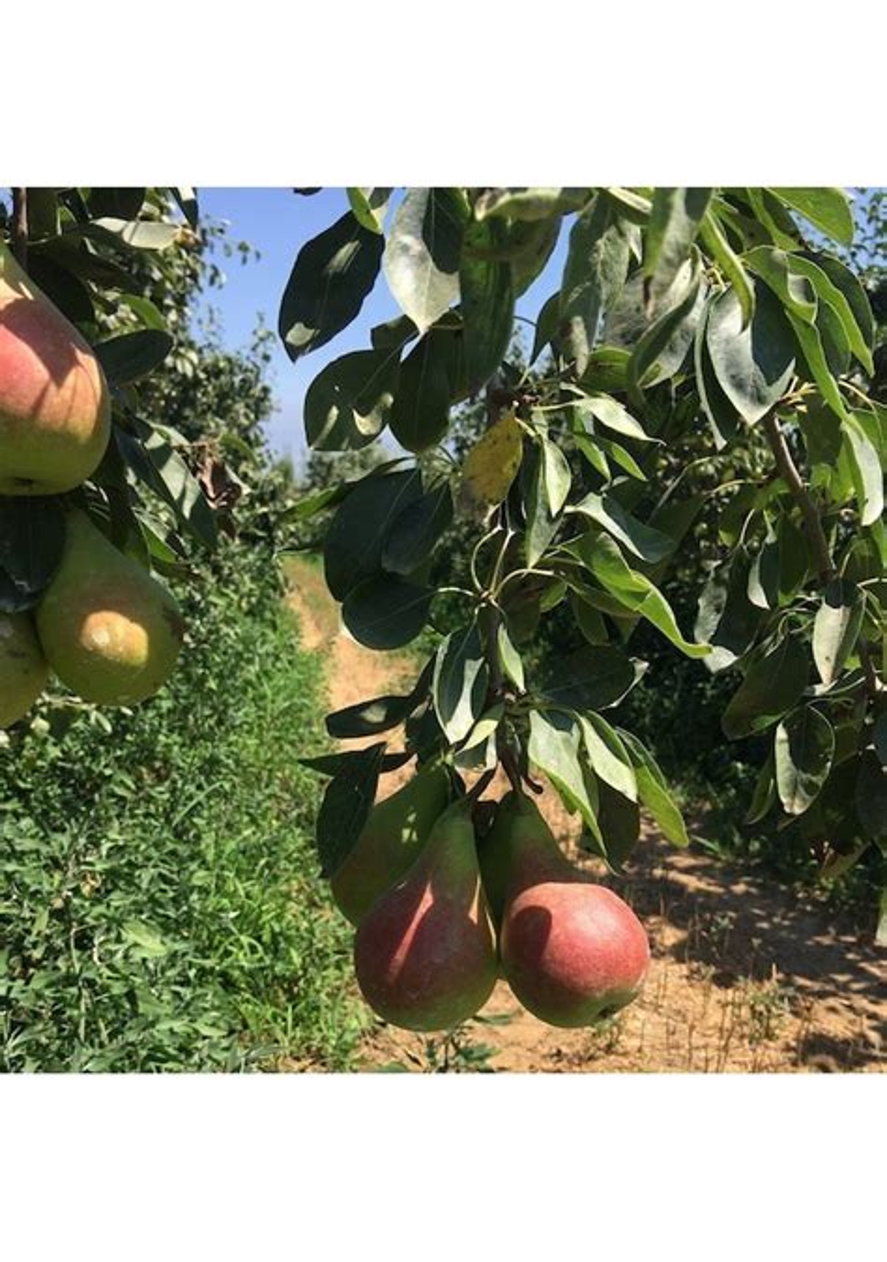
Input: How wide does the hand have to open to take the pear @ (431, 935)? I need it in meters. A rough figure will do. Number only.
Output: 0.06
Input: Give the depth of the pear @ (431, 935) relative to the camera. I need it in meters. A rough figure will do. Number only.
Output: 0.71
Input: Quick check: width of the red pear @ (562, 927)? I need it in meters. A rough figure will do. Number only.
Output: 0.06
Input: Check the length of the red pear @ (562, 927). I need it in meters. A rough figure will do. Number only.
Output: 0.10
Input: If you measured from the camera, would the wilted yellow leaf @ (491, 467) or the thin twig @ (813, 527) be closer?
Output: wilted yellow leaf
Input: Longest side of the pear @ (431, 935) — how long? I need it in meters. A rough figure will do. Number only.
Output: 0.10
